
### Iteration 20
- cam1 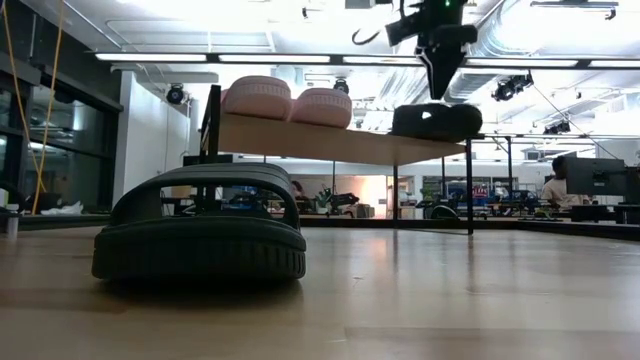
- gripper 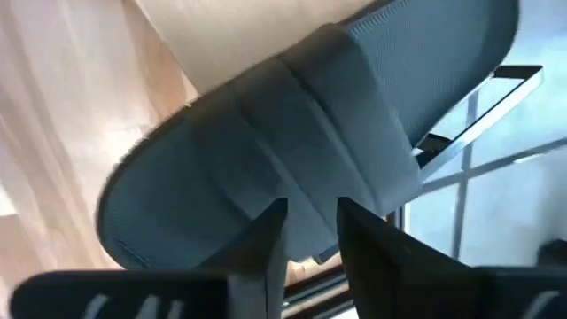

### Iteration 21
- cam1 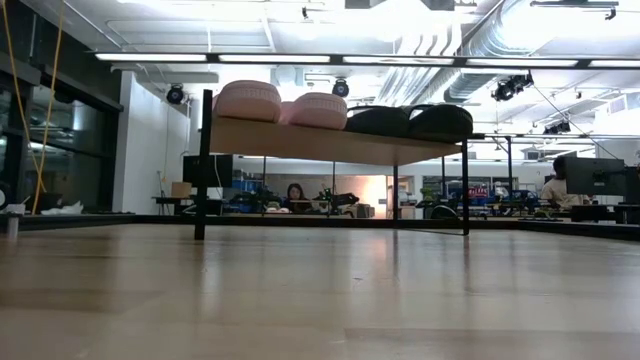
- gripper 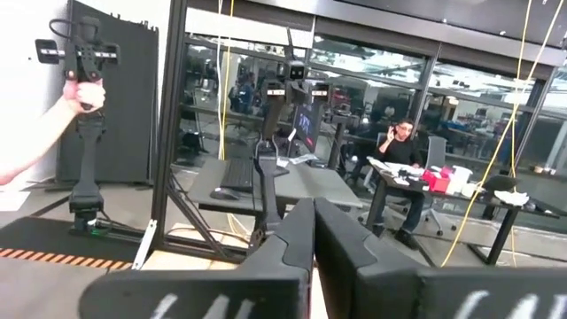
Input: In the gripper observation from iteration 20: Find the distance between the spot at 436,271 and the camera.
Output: approximately 56 mm
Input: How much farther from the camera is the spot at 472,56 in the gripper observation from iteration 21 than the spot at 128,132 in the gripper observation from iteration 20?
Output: 3885 mm
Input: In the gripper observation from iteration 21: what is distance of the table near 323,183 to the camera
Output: approximately 1538 mm
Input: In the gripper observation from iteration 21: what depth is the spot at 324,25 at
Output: approximately 4005 mm
